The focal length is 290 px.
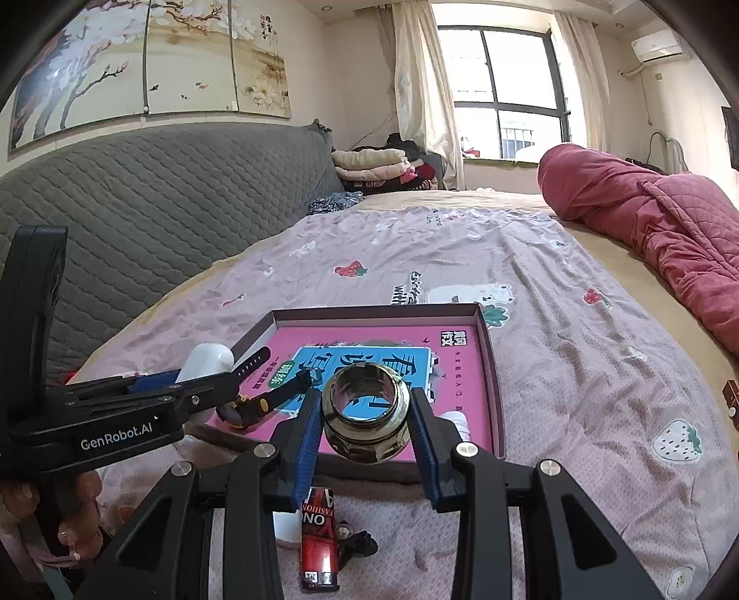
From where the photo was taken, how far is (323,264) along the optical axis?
0.650 m

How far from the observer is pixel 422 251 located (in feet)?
2.050

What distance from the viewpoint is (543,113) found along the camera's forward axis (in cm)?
222.4

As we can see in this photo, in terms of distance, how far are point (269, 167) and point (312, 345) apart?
1.138m

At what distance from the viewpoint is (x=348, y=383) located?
0.389ft

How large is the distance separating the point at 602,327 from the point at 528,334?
127 millimetres

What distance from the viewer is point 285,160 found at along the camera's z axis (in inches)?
49.10

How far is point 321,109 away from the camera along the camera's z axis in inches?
77.40

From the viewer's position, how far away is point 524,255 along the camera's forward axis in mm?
543

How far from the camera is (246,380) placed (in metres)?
0.323

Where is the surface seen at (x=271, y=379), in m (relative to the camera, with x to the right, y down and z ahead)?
(-0.113, 0.067, 0.319)

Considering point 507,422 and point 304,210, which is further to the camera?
point 304,210

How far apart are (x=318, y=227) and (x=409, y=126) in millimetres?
2066

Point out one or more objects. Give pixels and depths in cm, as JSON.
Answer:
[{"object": "brass threaded pipe fitting", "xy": [367, 423], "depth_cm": 10.3}, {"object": "grey padded headboard", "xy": [138, 222], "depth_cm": 57.0}, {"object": "case", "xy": [208, 363], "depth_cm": 16.2}, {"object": "red lighter", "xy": [316, 540], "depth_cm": 14.2}, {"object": "black watch", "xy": [258, 402], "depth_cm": 24.8}]

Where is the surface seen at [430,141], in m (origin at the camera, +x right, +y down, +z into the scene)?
(0.597, -1.708, 2.236)

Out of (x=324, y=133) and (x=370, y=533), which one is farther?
(x=324, y=133)

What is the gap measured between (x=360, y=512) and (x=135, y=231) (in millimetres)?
844

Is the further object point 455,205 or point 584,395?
point 455,205
